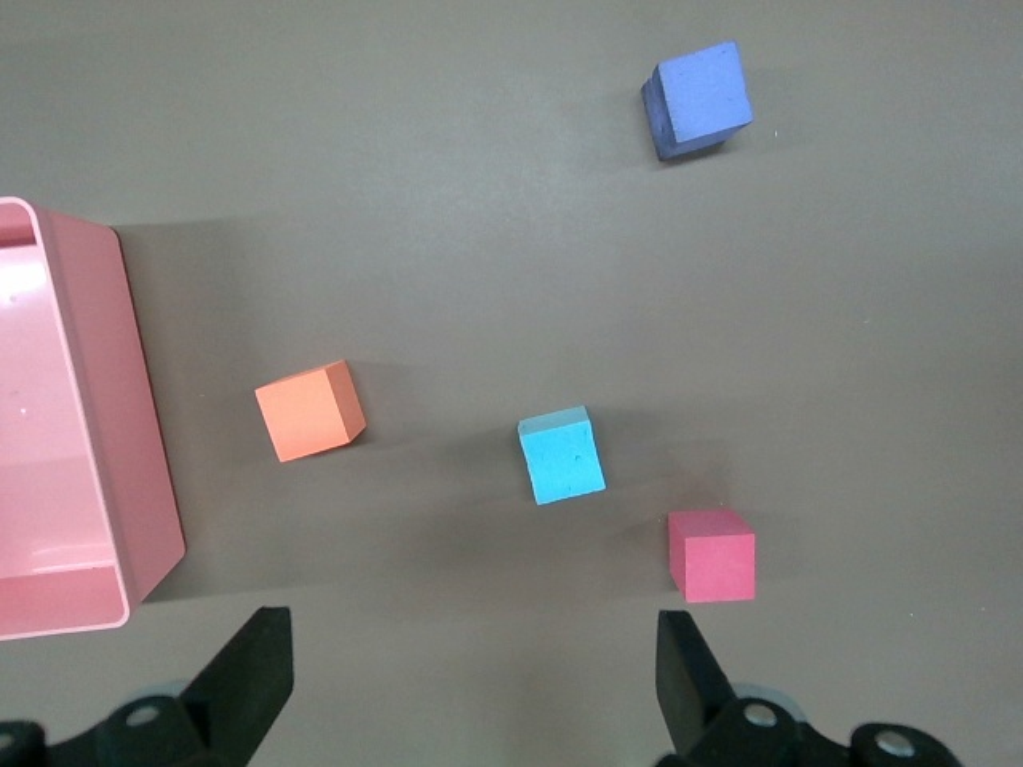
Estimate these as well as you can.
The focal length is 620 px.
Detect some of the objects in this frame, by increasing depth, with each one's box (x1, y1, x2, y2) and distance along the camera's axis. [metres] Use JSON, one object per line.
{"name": "light blue cube", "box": [643, 42, 753, 160], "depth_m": 0.451}
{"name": "orange cube", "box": [256, 360, 366, 462], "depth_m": 0.488}
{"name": "light blue cube", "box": [518, 406, 606, 505], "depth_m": 0.493}
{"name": "pink cube", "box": [668, 508, 756, 602], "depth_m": 0.510}
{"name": "pink plastic bin", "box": [0, 198, 184, 639], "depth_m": 0.565}

